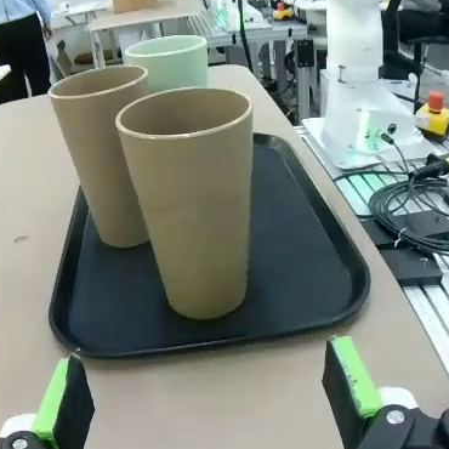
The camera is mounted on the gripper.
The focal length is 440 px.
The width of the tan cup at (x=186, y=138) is 7.1 cm.
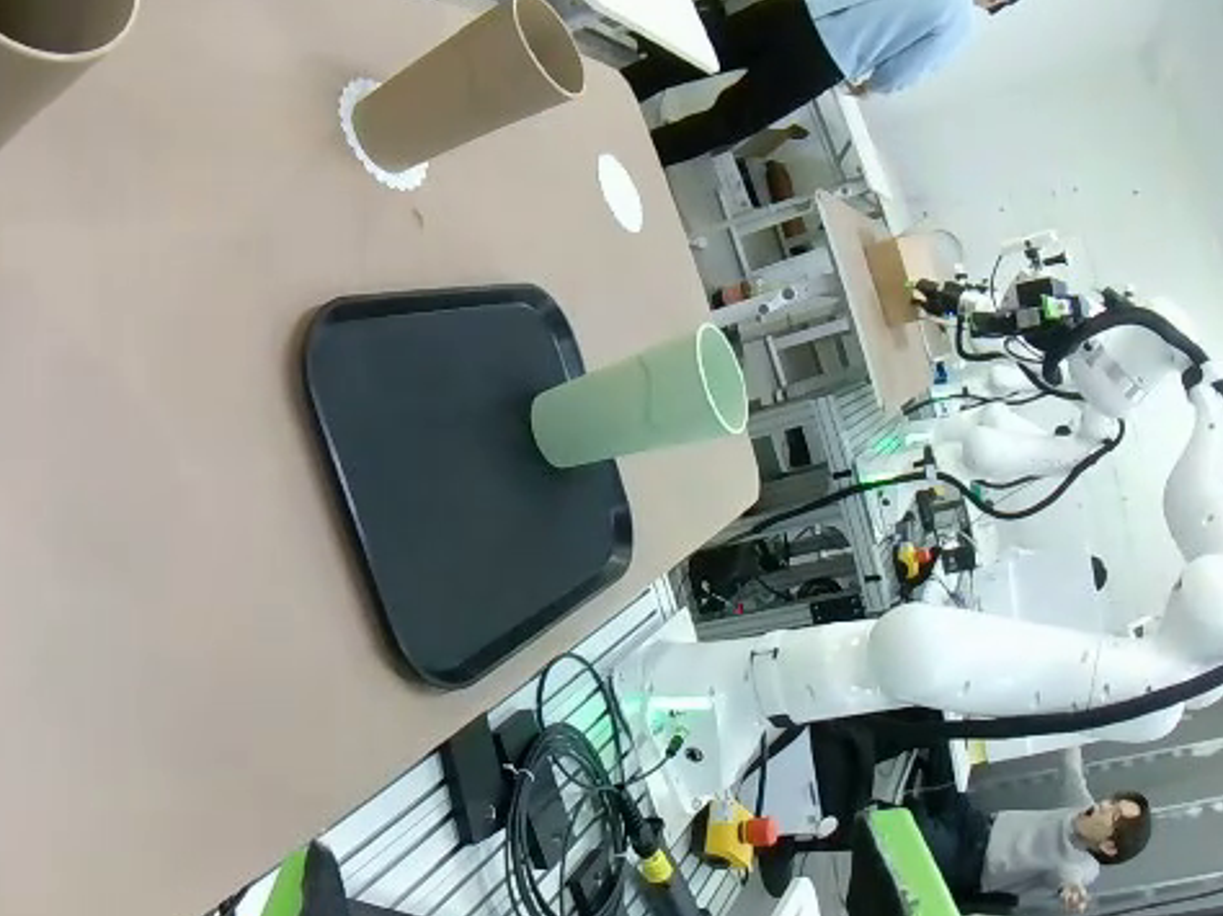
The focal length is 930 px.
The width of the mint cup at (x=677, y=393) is 7.2 cm.
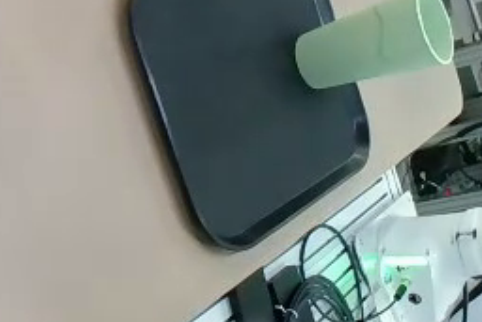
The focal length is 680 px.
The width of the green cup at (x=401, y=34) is 6.7 cm.
